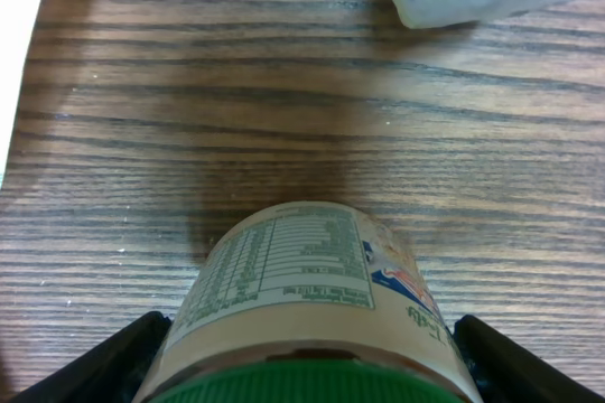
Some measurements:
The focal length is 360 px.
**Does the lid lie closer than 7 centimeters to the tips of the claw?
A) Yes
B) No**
A

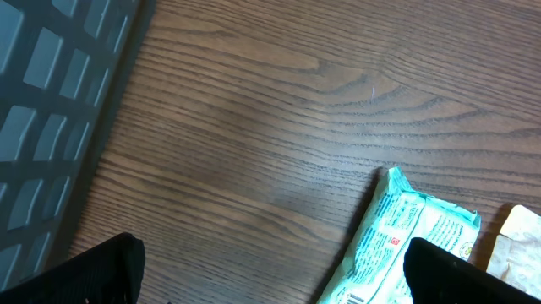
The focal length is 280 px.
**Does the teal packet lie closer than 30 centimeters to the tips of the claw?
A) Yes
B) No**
A

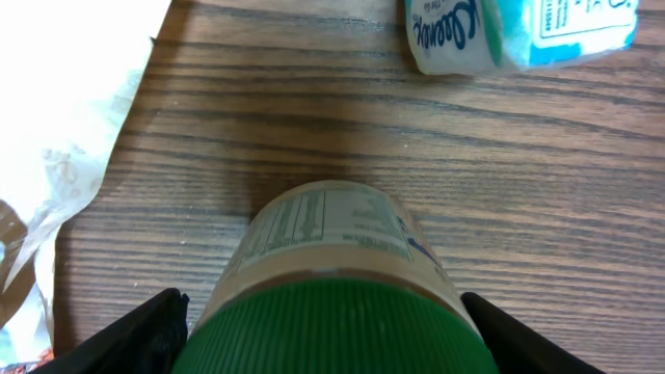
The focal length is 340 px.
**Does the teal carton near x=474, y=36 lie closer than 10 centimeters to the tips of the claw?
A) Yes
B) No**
A

